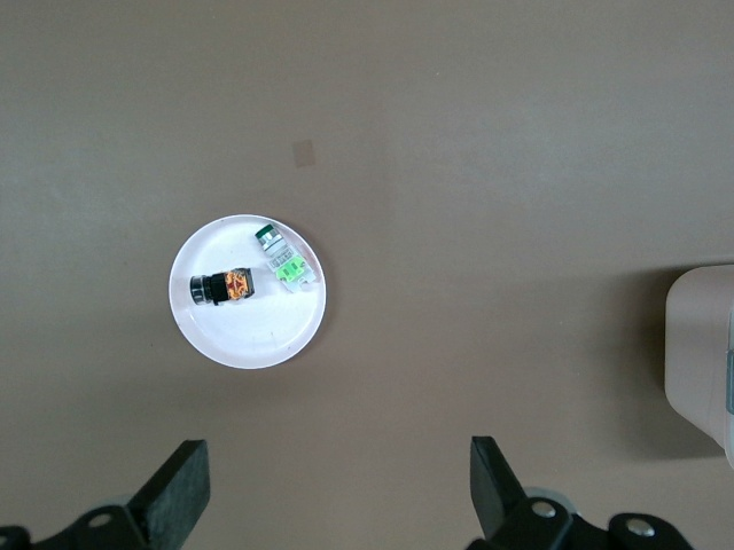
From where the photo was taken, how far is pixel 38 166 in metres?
0.520

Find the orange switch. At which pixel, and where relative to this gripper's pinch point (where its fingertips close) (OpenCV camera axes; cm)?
[224, 287], offset (-15.8, -5.4, 34.7)

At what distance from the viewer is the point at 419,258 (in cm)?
54.3

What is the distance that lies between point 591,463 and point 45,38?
84.3 cm

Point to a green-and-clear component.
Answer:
(284, 261)

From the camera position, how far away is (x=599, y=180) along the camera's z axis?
1.760 feet

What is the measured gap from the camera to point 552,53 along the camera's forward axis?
20.36 inches

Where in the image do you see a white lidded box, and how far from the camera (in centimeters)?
[702, 344], 47.7 centimeters

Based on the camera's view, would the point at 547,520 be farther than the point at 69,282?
No

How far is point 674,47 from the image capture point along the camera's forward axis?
1.705 ft

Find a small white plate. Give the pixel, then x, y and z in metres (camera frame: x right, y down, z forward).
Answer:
(252,342), at (-0.146, 0.077, 0.549)

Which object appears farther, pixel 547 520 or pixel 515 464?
pixel 515 464

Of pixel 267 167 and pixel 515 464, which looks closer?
pixel 267 167

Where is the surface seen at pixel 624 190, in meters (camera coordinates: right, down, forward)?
(0.310, -0.109, 0.539)

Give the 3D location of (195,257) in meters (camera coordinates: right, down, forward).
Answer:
(-0.210, -0.027, 0.532)

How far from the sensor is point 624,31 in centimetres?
51.6

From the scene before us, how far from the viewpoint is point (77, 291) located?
53.8 cm

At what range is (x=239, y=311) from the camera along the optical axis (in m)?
0.544

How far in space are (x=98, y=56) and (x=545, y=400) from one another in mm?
680

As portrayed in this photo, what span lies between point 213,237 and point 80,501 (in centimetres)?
38.7

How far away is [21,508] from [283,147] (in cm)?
57.0
